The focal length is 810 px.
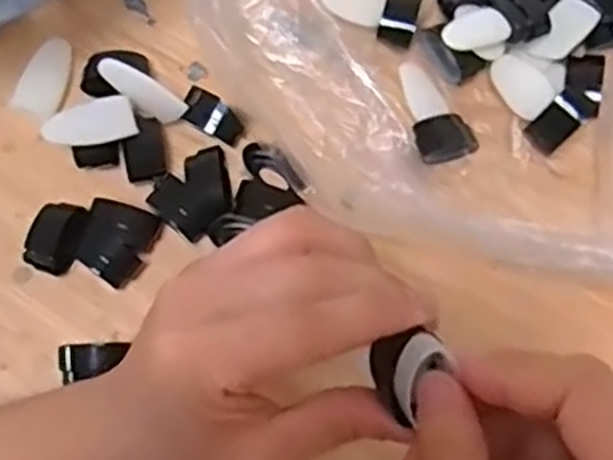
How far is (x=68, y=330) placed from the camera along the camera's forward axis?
0.372 metres

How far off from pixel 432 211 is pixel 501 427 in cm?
14.0

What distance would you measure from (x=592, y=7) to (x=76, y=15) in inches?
10.34

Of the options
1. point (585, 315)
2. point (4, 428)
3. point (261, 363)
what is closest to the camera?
point (261, 363)

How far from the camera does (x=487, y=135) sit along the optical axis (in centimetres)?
40.0

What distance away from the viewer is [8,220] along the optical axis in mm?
385

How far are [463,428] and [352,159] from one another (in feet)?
0.578

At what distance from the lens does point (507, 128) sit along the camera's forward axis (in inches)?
15.89

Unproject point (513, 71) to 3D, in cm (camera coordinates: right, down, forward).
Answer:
(10.0, -7.7, 39.4)

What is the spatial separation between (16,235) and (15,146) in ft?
0.155

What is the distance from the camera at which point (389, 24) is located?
40.7 centimetres

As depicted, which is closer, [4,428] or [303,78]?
[4,428]

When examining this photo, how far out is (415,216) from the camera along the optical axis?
1.242 feet

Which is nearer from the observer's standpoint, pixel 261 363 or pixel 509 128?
pixel 261 363

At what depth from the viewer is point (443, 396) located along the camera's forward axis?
0.807ft

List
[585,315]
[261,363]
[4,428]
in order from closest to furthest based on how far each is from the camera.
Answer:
1. [261,363]
2. [4,428]
3. [585,315]

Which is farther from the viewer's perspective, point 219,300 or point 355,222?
point 355,222

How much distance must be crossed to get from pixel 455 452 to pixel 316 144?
192mm

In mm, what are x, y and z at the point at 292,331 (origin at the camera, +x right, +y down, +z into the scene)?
(-4, 30, 246)

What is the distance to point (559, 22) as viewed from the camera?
1.312ft

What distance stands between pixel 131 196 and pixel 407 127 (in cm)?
13.6

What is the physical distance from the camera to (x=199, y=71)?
0.411 meters

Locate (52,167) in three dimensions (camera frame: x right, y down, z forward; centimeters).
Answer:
(-12.5, -3.1, 39.2)
